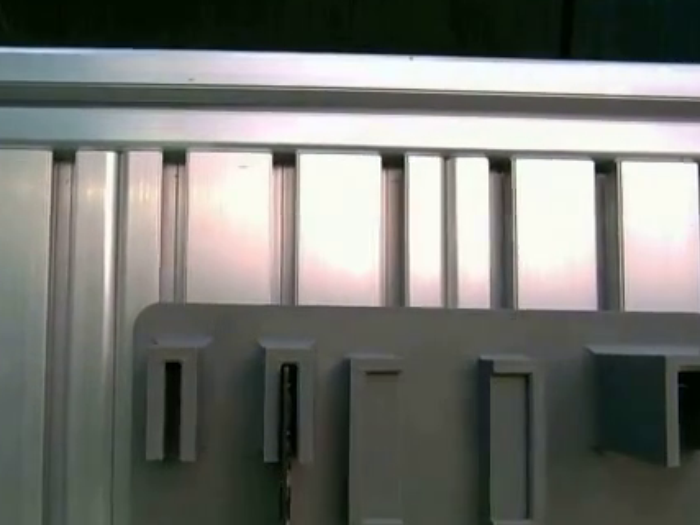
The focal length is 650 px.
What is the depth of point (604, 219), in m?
0.240
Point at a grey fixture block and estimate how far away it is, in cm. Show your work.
Pixel: (513, 450)
Endpoints: (481, 447), (545, 447)
Apparent span = 545 - 481 = 64 px
Real span ~ 2.0 cm
Depth = focal length * real span / apparent span = 650 * 2.0 / 64 = 20.3 cm
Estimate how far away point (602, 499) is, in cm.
22.5
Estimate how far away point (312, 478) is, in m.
0.220
